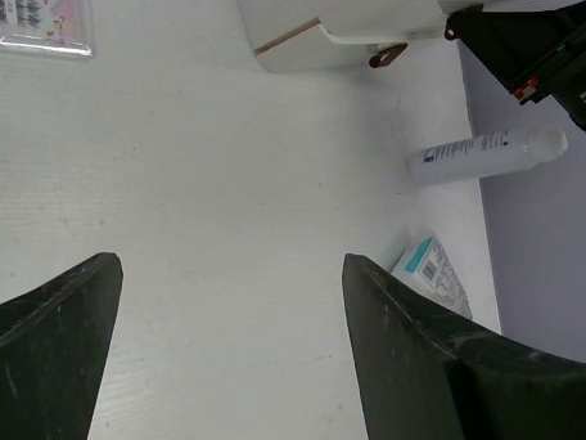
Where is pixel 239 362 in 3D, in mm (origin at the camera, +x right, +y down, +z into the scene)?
(-42, 111, 395)

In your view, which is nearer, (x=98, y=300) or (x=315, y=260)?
(x=98, y=300)

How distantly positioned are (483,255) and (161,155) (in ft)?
1.607

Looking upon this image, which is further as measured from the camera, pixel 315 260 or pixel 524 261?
pixel 524 261

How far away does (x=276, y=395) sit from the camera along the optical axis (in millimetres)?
419

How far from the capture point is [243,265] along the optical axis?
0.408 m

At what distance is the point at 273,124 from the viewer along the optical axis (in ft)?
1.463

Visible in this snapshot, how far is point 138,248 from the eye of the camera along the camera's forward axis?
0.344m

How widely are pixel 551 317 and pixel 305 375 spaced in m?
0.435

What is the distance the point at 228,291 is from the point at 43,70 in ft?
0.677

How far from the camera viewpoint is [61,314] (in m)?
0.102

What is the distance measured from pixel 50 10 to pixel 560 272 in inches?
26.74

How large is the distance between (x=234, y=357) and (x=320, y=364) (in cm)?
9.9

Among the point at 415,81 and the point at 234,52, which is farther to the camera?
the point at 415,81

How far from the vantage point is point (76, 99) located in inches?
12.66

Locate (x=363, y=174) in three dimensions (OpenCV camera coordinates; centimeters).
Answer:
(7.2, -4.7, 53.0)

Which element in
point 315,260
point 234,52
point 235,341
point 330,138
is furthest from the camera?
point 330,138

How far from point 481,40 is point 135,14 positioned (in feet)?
0.912

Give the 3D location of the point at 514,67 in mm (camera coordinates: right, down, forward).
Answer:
(177, -122, 416)

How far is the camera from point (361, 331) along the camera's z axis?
0.417ft

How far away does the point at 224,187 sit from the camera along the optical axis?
1.316 ft

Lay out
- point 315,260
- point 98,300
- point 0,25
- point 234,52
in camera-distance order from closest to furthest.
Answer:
point 98,300 → point 0,25 → point 234,52 → point 315,260

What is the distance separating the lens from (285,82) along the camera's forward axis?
1.520ft
